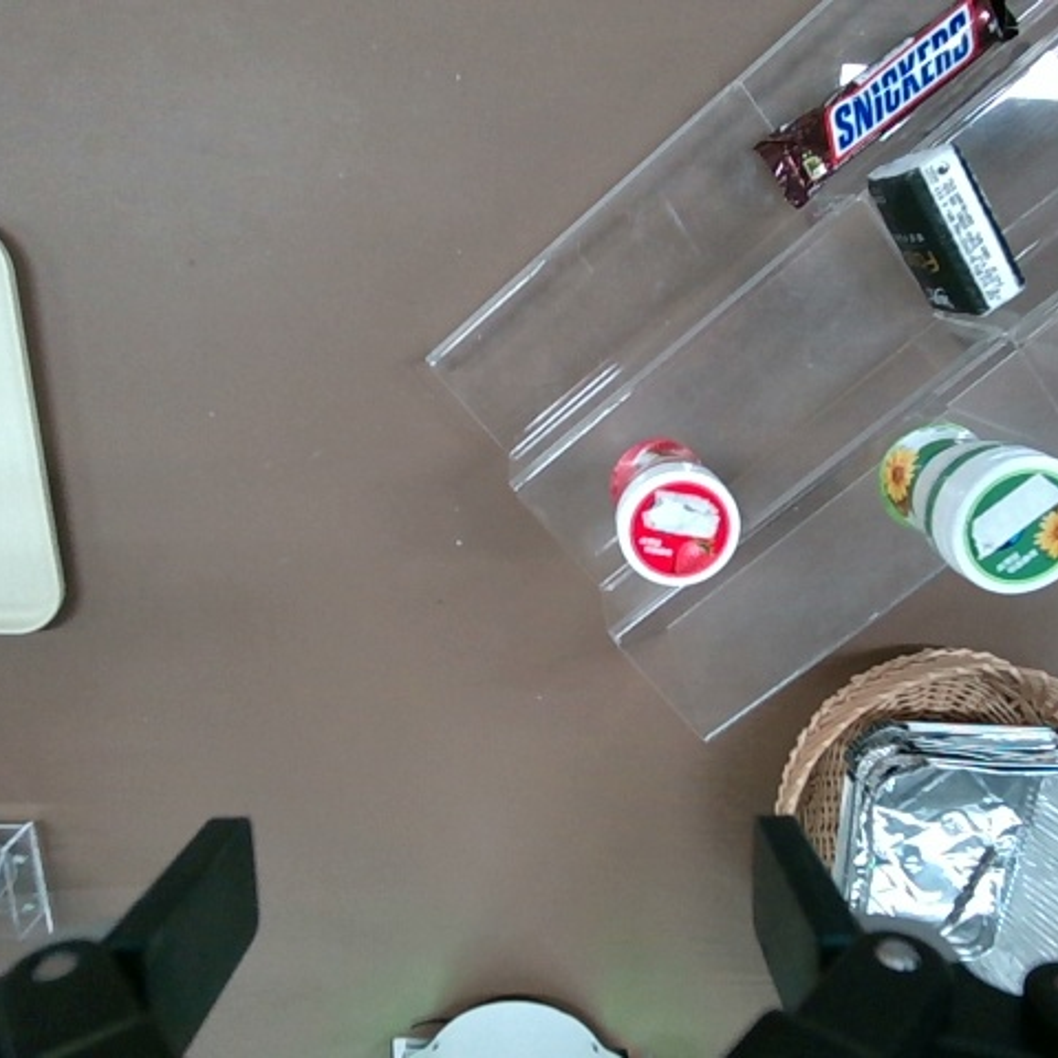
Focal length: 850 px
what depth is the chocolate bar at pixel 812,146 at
45.3 centimeters
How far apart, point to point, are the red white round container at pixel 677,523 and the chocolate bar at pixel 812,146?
23.1 centimeters
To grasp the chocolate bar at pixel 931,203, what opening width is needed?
4.3 centimeters
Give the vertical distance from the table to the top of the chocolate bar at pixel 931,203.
14.2 centimeters
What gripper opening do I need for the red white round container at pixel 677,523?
5.3 centimeters
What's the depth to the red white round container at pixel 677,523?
37.9 centimeters
